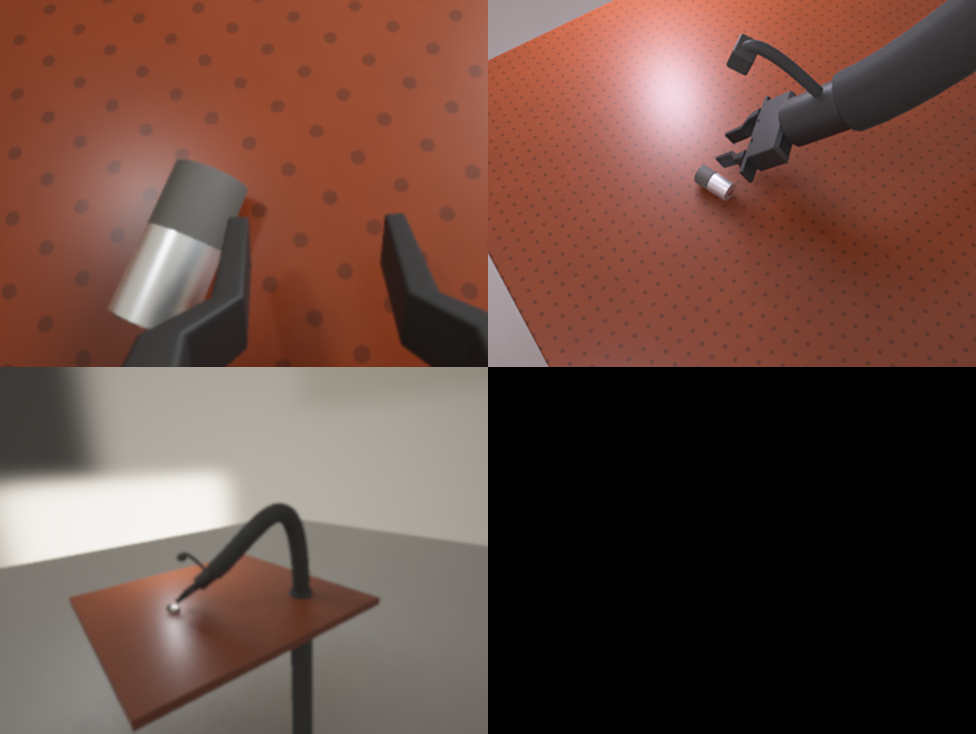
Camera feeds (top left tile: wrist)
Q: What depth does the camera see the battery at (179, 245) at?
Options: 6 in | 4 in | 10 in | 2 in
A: 6 in
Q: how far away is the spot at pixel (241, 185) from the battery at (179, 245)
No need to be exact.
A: 1 in
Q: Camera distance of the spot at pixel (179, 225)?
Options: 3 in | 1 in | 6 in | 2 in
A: 6 in
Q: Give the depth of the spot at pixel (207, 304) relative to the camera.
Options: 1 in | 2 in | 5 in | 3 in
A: 5 in
